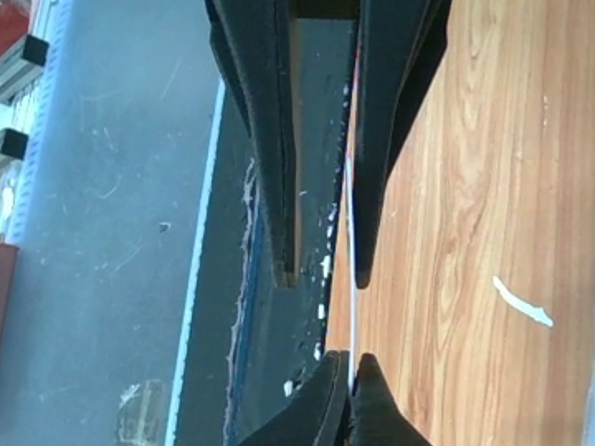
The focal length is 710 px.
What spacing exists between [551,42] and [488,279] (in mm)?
101

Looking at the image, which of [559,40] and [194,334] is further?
[194,334]

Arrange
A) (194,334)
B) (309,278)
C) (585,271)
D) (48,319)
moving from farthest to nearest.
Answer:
1. (48,319)
2. (194,334)
3. (309,278)
4. (585,271)

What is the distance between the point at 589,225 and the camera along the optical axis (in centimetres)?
24.8

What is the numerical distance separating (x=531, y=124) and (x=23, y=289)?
1.764 ft

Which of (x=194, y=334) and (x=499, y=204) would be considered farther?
(x=194, y=334)

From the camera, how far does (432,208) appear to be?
0.312m

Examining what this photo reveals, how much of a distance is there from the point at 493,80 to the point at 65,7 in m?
0.631

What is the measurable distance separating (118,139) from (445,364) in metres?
0.399

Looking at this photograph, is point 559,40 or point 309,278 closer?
point 559,40

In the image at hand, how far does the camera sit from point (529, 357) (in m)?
0.251

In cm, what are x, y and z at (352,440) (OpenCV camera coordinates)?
(0.8, 3.0, 9.5)

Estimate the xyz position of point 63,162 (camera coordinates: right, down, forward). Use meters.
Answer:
(-0.213, -0.054, 0.690)

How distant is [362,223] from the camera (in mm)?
150

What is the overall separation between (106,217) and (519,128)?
1.252ft

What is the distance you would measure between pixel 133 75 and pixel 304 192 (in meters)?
0.283

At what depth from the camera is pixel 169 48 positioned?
22.51 inches

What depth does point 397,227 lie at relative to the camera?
32.5 centimetres

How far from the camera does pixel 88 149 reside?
64.9 centimetres

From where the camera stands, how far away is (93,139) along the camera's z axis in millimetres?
646

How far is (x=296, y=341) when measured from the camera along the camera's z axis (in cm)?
36.0

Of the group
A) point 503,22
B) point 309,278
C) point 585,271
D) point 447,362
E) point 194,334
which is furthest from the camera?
point 194,334

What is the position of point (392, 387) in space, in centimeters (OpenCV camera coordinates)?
(4.1, 7.1, 30.0)
